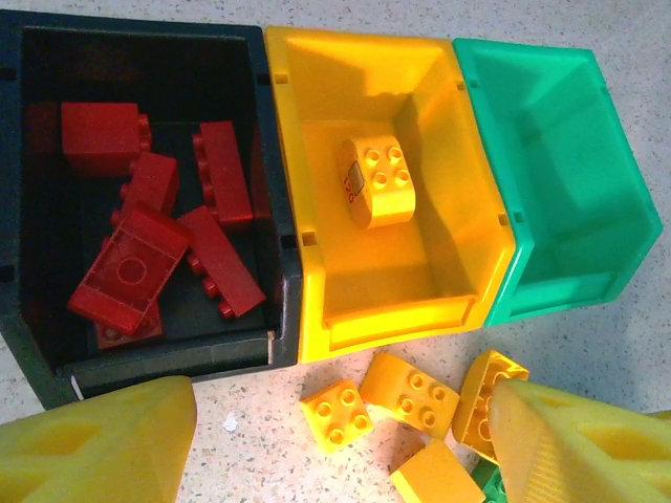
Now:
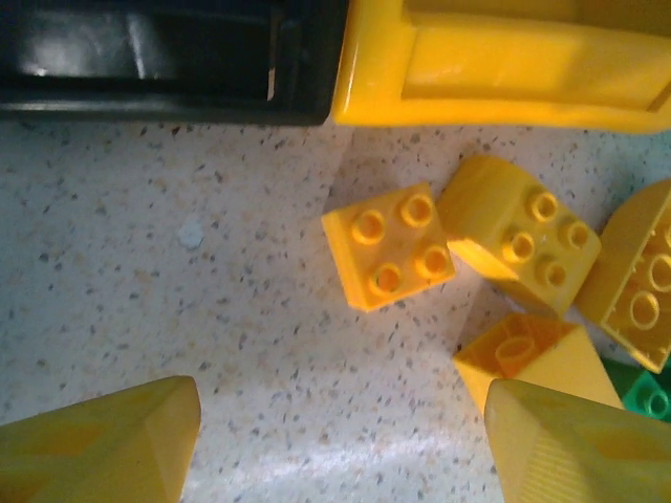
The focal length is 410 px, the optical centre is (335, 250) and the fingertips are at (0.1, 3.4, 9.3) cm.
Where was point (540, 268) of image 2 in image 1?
[421, 415]
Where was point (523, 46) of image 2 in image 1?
[384, 318]
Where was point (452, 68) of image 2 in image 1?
[353, 333]
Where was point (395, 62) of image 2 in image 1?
[323, 341]
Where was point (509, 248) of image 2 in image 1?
[400, 408]
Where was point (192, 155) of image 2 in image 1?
[228, 380]
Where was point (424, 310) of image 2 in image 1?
[363, 447]
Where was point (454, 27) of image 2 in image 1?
[348, 321]
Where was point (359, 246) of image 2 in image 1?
[320, 421]
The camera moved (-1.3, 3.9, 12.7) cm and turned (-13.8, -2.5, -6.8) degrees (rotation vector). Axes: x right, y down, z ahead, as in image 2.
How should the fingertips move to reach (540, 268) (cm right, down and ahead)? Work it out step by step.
In image 1: (421, 415)
Lens distortion: small
Corrected for the turn = (421, 415) rotated by (13.8, 2.5, 6.8) degrees = (420, 319)
Shift in x = 420 - 540 = -120 px
Pixels from centre = 420 - 335 = 85 px
Depth = (focal length * move right - pixels from centre * move ahead) / shift = (410 * (-1.3) - 85 * 12.7) / (-120) = (-533 - 1079.5) / (-120) = -1612.5 / (-120) = 13.4 cm
Right of the camera = (x - centre x) * depth / focal length = (540 - 335) * 13.4 / 410 = 6.7 cm
Down from the camera = (y - centre y) * depth / focal length = (268 - 250) * 13.4 / 410 = 0.6 cm
Offset = (right, down, depth) - fingertips = (6.7, 0.6, 13.4) - (0.1, 3.4, 9.3) = (6.6, -2.8, 4.1) cm
Would the fingertips close on that exact spot? no
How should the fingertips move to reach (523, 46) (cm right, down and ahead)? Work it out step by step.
In image 1: (384, 318)
Lens distortion: small
Corrected for the turn = (384, 318) rotated by (13.8, 2.5, 6.8) degrees = (399, 225)
Shift in y = 225 - 46 = 179 px
Pixels from centre = 225 - 250 = -25 px
Depth = (focal length * move down - pixels from centre * move ahead) / shift = (410 * 3.9 - (-25) * 12.7) / 179 = (1599 - (-317.5)) / 179 = 1916.5 / 179 = 10.7 cm
Right of the camera = (x - centre x) * depth / focal length = (523 - 335) * 10.7 / 410 = 4.9 cm
Down from the camera = (y - centre y) * depth / focal length = (46 - 250) * 10.7 / 410 = -5.3 cm
Offset = (right, down, depth) - fingertips = (4.9, -5.3, 10.7) - (0.1, 3.4, 9.3) = (4.8, -8.7, 1.4) cm
Would the fingertips close on that exact spot? no
